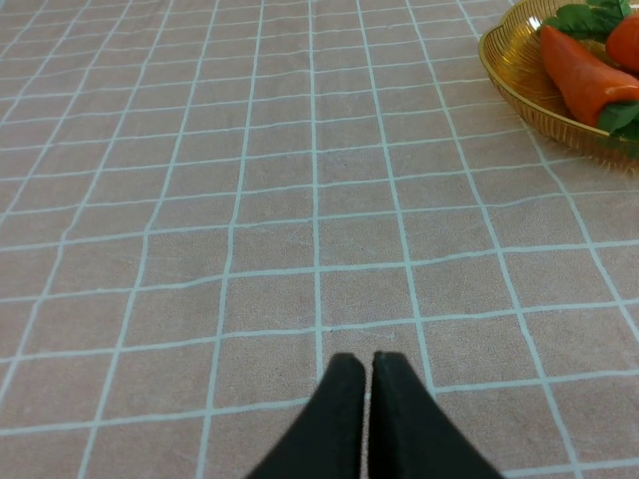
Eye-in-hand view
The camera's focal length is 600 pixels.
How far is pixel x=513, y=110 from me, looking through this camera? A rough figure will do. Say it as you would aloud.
forty-two centimetres
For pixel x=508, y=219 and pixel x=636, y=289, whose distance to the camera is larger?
pixel x=508, y=219
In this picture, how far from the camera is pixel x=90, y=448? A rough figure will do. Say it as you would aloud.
twenty-five centimetres
